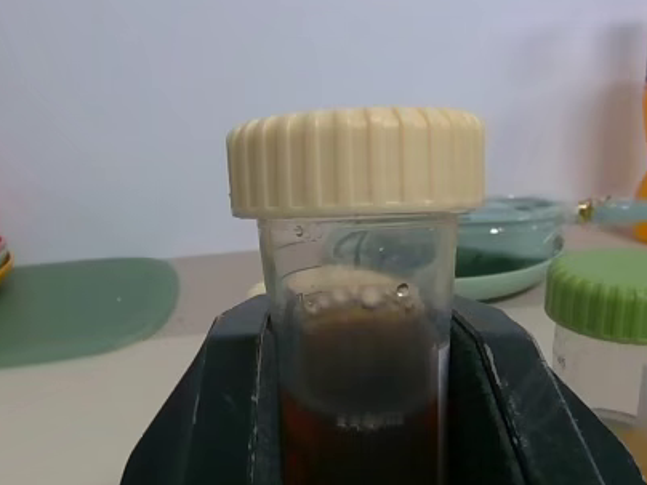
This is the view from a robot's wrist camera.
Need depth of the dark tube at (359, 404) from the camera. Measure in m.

Estimated at 0.079 metres.

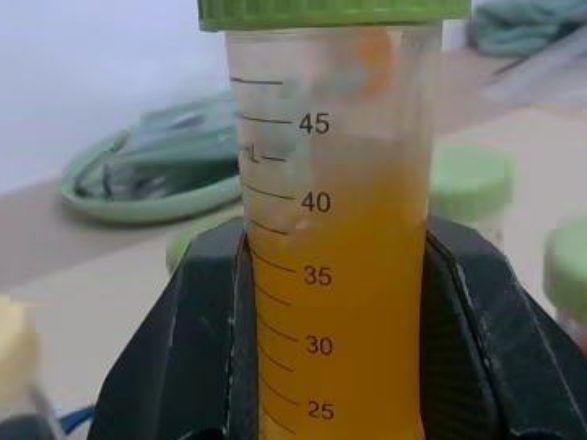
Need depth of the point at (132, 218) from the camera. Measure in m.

Estimated at 0.455 metres.

